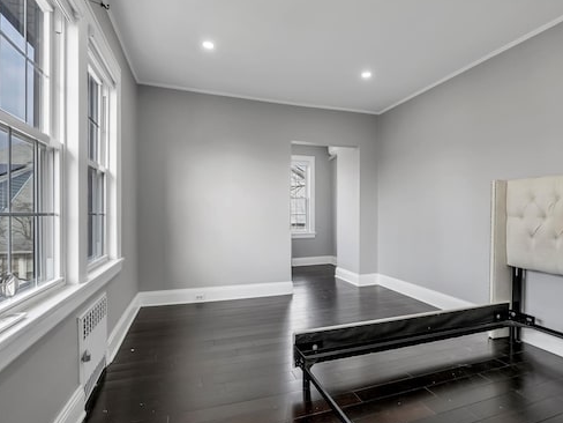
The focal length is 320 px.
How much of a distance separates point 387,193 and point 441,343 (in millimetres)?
2473

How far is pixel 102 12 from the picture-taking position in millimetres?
2420

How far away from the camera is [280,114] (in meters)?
4.48

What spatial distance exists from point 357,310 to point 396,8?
2.99m

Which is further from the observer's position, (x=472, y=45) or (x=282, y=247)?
(x=282, y=247)

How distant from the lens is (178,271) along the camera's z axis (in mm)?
4115

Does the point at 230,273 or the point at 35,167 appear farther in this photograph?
the point at 230,273

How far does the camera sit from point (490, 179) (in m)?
2.99

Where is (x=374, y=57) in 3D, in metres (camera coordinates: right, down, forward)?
(0.93, -1.53, 3.10)

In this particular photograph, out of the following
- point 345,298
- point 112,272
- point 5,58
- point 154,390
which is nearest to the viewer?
point 5,58

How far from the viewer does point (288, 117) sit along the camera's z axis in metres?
4.50

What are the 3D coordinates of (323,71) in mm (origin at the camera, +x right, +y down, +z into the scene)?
(471, -1523, 3437)

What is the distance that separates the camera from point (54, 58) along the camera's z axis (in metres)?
1.82

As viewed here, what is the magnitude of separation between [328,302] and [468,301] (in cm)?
161

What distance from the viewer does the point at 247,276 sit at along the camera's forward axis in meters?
4.34

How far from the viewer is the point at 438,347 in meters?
2.58

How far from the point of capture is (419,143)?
4003 millimetres

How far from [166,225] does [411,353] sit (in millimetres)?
3101

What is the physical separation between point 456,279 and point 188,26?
11.9 feet

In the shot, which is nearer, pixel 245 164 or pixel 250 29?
pixel 250 29

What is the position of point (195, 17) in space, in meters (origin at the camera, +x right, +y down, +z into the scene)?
(-0.67, -1.54, 2.61)

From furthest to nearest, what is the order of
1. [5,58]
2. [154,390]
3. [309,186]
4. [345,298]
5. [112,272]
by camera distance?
[309,186] > [345,298] > [112,272] > [154,390] > [5,58]

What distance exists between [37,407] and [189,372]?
1018 millimetres
